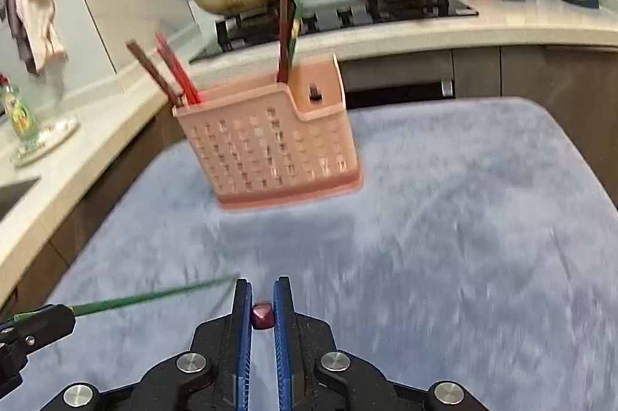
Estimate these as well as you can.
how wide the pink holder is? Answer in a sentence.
The physical width of the pink holder comes out to 17.8 cm.
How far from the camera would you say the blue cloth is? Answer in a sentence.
The camera sees the blue cloth at a depth of 28.1 cm.
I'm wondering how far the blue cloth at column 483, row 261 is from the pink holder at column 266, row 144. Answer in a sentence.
A straight line from the pink holder at column 266, row 144 to the blue cloth at column 483, row 261 would be 25.1 cm long.
